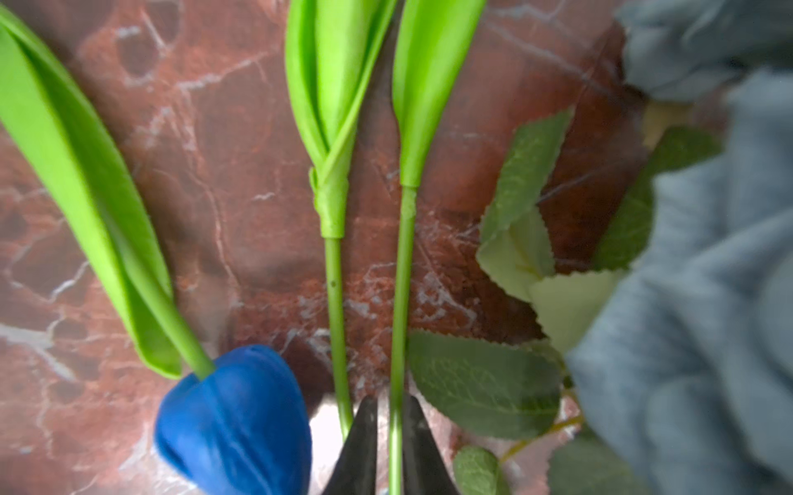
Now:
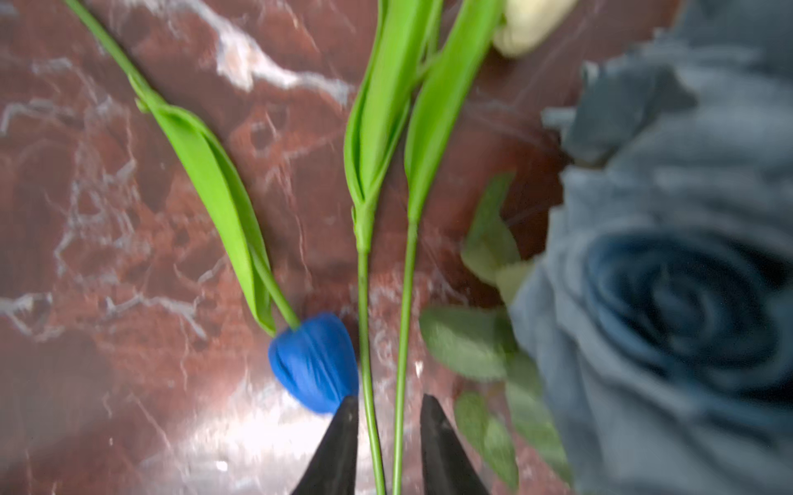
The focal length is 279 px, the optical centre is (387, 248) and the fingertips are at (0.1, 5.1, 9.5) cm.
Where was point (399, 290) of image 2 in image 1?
[377, 304]
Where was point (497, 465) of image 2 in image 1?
out of view
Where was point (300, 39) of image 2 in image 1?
out of view
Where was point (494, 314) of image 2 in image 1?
[526, 350]
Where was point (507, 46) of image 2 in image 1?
out of view
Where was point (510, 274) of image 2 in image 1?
[564, 291]
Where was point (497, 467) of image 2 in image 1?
out of view
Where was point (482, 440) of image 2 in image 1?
out of view
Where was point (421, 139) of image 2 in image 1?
[422, 45]
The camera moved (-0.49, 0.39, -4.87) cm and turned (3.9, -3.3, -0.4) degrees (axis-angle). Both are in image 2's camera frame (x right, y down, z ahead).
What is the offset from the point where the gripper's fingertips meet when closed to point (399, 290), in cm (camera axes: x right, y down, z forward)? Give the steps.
Same point in image 1: (377, 304)
Lens distortion: small
Corrected for the turn = (377, 304) rotated by (-3.9, 3.3, 0.4) degrees = (393, 324)
Parallax in y = 324 - 290 = 34 px
Pixels from centre = 324 - 248 = 76 px
Depth = (focal length * move down - pixels from centre * move ahead) / parallax = (279 * 0.39 - 76 * (-4.87)) / 34 = (108.81 - (-370.12)) / 34 = 478.93 / 34 = 14.1 cm
Right of the camera = (x - centre x) * depth / focal length = (399 - 387) * 14.1 / 279 = 0.6 cm
Down from the camera = (y - centre y) * depth / focal length = (290 - 248) * 14.1 / 279 = 2.1 cm
Offset = (right, down, depth) - fingertips = (0.6, 2.1, 14.1) - (0.1, 5.1, 9.5) = (0.5, -3.0, 4.6) cm
Is that point where the fingertips would close? no
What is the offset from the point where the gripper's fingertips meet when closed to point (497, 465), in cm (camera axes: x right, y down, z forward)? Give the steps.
Same point in image 1: out of view, so can't triangulate
Estimated depth: about 12.5 cm
Right of the camera: about 4.9 cm
Down from the camera: about 9.1 cm
Offset = (right, down, depth) - fingertips = (4.9, 9.1, 12.5) - (0.1, 5.1, 9.5) = (4.8, 4.0, 3.0) cm
Is that point where the fingertips would close? no
